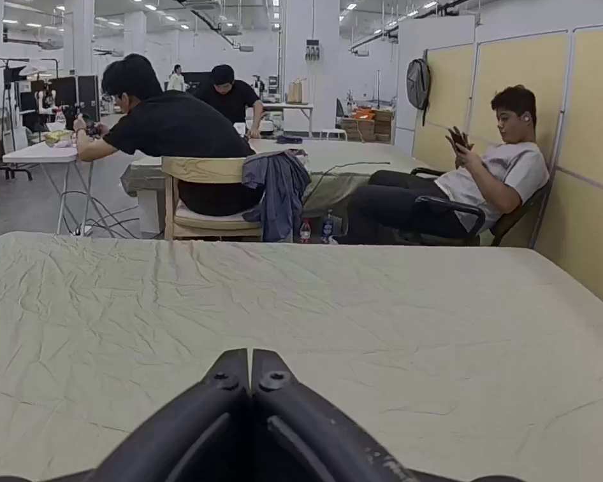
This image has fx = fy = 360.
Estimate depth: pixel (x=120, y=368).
24 inches
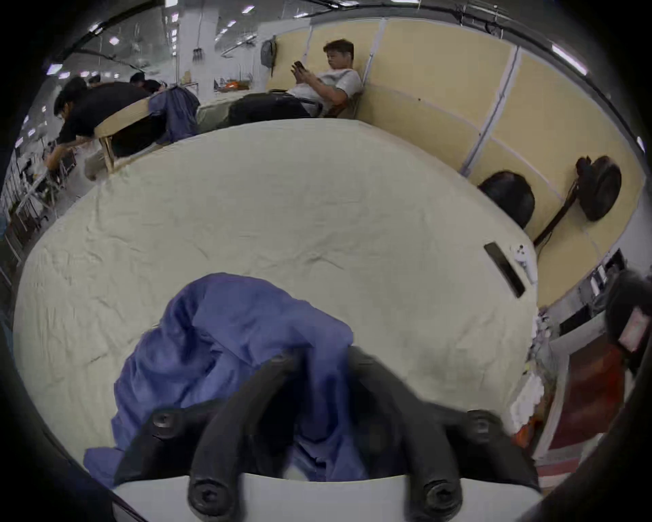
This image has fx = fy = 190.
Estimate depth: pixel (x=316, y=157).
19 inches
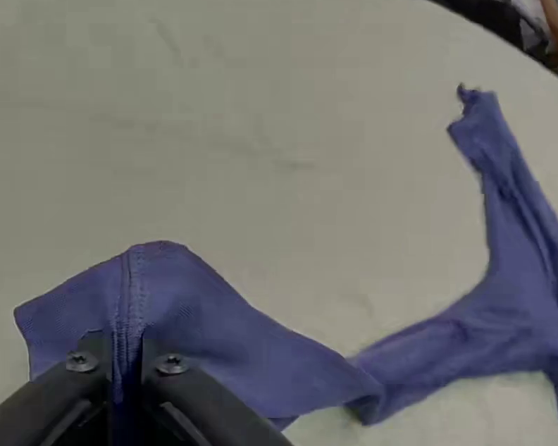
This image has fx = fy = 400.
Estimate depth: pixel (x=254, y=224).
13 inches
